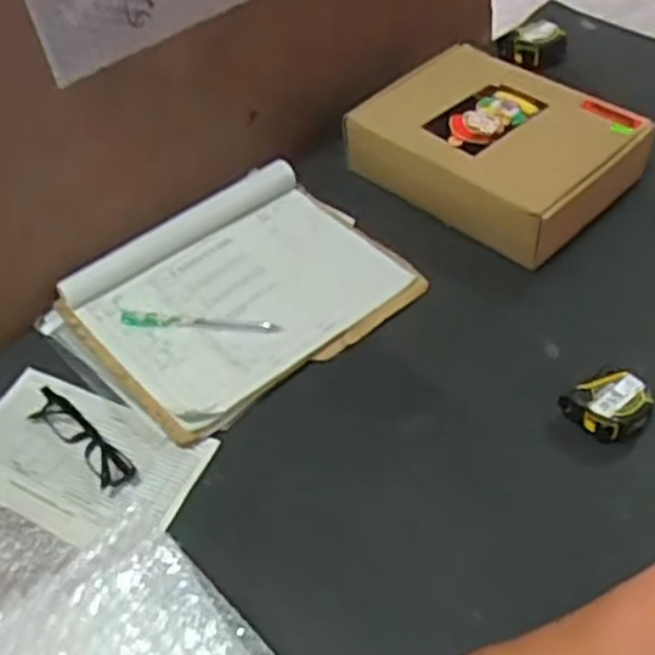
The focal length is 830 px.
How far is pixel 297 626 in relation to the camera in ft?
2.019

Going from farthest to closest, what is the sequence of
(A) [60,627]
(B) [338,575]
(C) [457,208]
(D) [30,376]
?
(C) [457,208], (D) [30,376], (B) [338,575], (A) [60,627]

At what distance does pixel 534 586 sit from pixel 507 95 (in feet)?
1.773

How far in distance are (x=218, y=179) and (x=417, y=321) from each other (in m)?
0.274

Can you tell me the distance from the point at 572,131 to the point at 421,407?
1.147 feet

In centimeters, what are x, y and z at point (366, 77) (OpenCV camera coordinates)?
(4.4, -28.4, 94.2)

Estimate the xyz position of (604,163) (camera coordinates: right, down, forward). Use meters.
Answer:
(0.281, -0.166, 0.841)

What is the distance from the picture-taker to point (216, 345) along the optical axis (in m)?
0.795

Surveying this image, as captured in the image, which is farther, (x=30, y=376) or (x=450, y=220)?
(x=450, y=220)

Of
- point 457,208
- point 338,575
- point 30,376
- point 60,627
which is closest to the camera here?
point 60,627

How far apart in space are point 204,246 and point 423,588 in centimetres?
41.9

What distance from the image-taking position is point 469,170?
840mm

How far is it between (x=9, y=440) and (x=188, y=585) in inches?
11.55

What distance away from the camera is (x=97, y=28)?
0.723 m

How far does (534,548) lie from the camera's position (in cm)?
63.0

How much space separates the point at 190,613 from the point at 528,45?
83.9 cm

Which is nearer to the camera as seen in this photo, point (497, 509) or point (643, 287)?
point (497, 509)

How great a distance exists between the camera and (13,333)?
83.6 cm

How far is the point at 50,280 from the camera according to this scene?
0.846 metres

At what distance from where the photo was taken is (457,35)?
1062 millimetres

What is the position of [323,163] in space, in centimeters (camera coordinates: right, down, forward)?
(-0.4, -18.4, 93.3)

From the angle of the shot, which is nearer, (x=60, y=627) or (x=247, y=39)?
(x=60, y=627)

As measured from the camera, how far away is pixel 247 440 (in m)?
0.707
